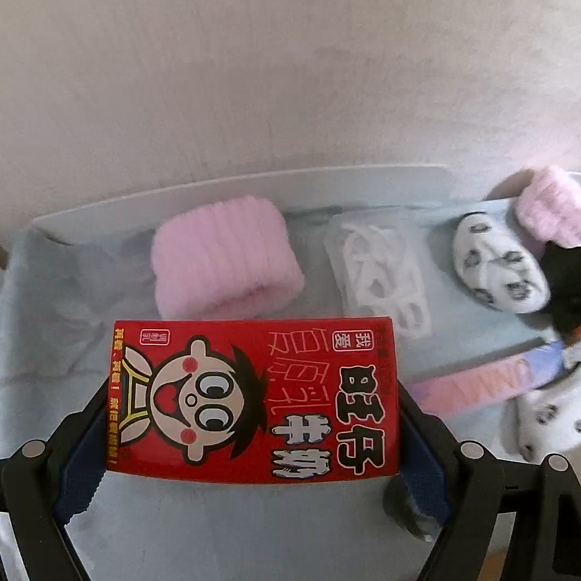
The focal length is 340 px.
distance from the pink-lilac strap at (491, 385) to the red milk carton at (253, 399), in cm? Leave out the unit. 13.6
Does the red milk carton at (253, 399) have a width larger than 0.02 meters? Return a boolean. true
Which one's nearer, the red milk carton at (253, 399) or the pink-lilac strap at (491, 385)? red milk carton
